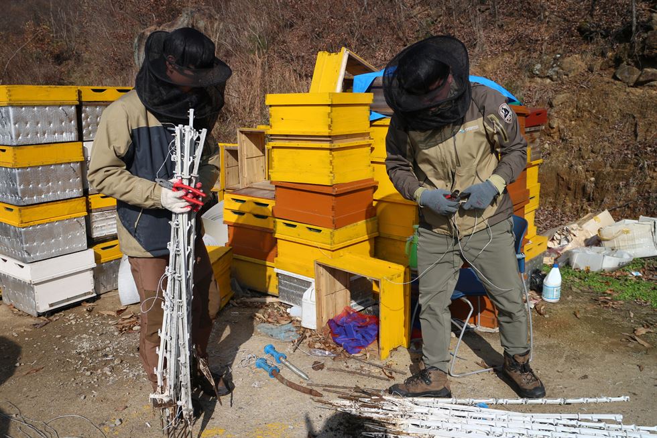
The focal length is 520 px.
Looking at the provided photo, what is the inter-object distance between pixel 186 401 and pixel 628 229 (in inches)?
232

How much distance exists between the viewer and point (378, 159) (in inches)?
208

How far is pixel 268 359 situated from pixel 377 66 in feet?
29.7

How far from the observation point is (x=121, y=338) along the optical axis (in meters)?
4.80

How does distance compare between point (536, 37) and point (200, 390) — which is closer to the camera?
point (200, 390)

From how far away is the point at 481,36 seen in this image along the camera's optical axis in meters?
10.9

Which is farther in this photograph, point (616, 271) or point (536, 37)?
point (536, 37)

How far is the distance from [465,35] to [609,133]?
420 cm

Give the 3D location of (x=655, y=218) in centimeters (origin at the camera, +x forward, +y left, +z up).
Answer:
(685, -431, 1)

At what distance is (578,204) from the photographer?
813 cm

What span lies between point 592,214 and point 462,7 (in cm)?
614

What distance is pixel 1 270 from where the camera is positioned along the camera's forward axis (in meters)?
5.45

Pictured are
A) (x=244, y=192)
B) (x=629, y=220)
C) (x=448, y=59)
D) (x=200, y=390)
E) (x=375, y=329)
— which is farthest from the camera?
(x=629, y=220)

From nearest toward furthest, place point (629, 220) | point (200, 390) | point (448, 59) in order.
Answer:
1. point (448, 59)
2. point (200, 390)
3. point (629, 220)

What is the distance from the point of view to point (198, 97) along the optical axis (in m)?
3.06

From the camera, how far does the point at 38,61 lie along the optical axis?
718 inches

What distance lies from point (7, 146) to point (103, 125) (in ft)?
8.41

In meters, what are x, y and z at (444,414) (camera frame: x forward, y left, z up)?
(3.12, -0.70, -1.17)

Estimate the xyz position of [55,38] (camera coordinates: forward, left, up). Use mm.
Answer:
(19188, 10064, 6644)

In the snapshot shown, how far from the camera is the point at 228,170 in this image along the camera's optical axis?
6.81 metres

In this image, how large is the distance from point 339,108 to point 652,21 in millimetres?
6850

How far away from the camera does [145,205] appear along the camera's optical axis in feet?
9.92

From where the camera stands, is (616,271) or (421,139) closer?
(421,139)
